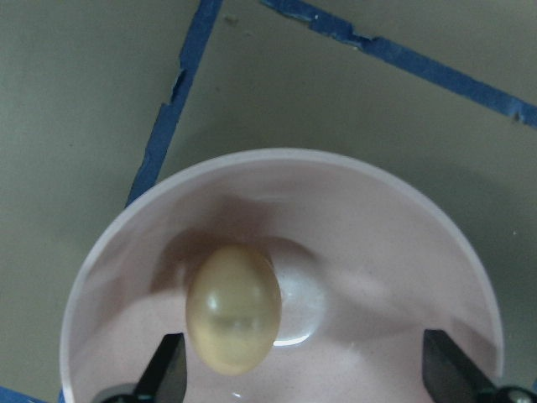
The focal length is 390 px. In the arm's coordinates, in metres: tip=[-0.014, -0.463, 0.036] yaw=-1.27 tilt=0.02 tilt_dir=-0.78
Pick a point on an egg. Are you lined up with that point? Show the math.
Egg: at (233, 298)
Going straight down, the gripper lands at: (295, 313)
Error right in the picture ≈ -0.027 m
Error up in the picture ≈ 0.019 m
Picture right, in the arm's axes = (cos(yaw), sin(yaw)) = (cos(-1.27), sin(-1.27)) = (0.296, -0.955)
Picture up, in the arm's axes = (-sin(yaw), cos(yaw)) = (0.955, 0.296)
Move = error right × picture right + error up × picture up = -0.027 × (0.296, -0.955) + 0.019 × (0.955, 0.296) = (0.010, 0.031) m
Target = tip + move = (-0.014, -0.463) + (0.010, 0.031) = (-0.004, -0.432) m
Length of the move = √(0.010² + 0.031²) = 0.033 m
Lined up (within 0.02 m)? 0.033 ≥ 0.02, so no
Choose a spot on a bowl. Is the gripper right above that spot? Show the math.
Bowl: at (375, 268)
Going straight down, the gripper lands at: (295, 313)
Error right in the picture ≈ 0.037 m
Error up in the picture ≈ 0.024 m
Picture right, in the arm's axes = (cos(yaw), sin(yaw)) = (cos(-1.27), sin(-1.27)) = (0.296, -0.955)
Picture up, in the arm's axes = (-sin(yaw), cos(yaw)) = (0.955, 0.296)
Move = error right × picture right + error up × picture up = 0.037 × (0.296, -0.955) + 0.024 × (0.955, 0.296) = (0.034, -0.028) m
Target = tip + move = (-0.014, -0.463) + (0.034, -0.028) = (0.020, -0.491) m
Length of the move = √(0.034² + (-0.028)²) = 0.044 m
Lined up (within 0.02 m)? 0.044 ≥ 0.02, so no
